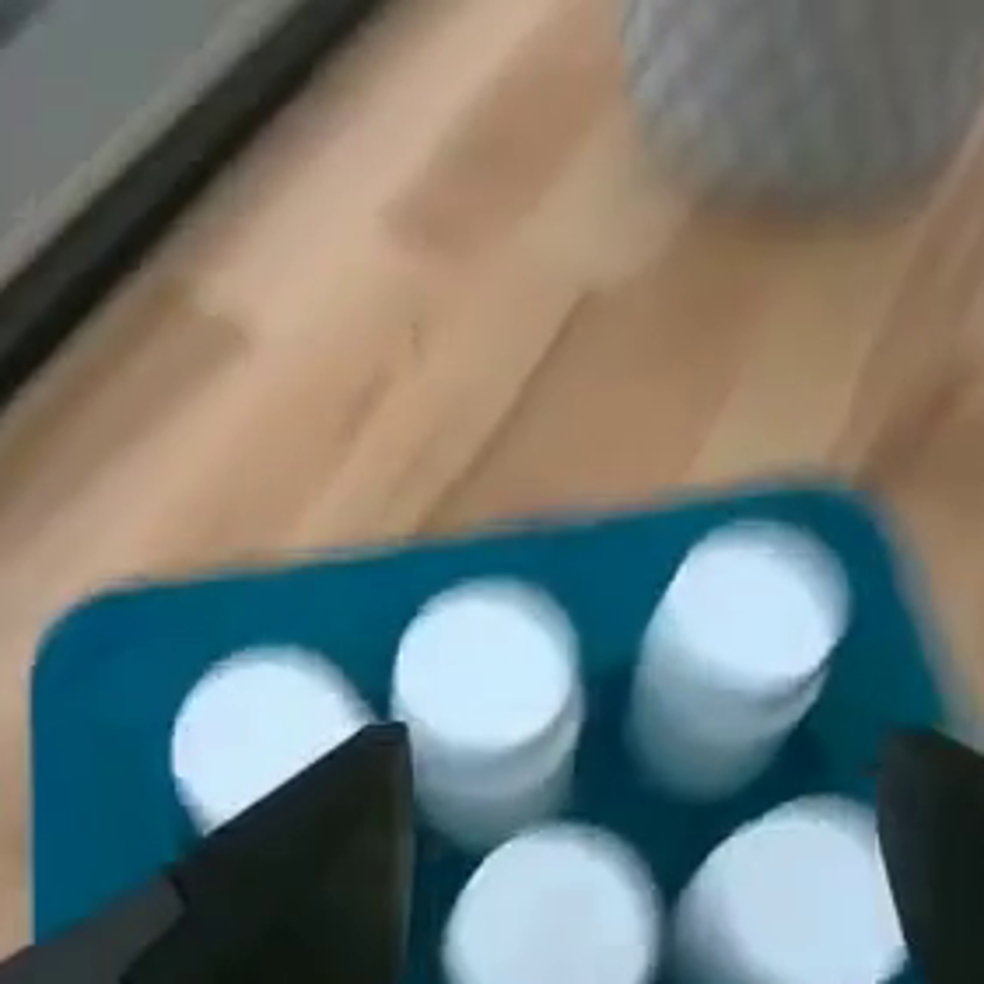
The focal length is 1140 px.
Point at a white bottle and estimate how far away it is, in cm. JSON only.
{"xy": [558, 912], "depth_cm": 20.5}
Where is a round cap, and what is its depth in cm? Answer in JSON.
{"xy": [271, 709], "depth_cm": 22.1}
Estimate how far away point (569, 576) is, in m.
0.26
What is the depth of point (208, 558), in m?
0.32
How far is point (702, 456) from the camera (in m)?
0.34
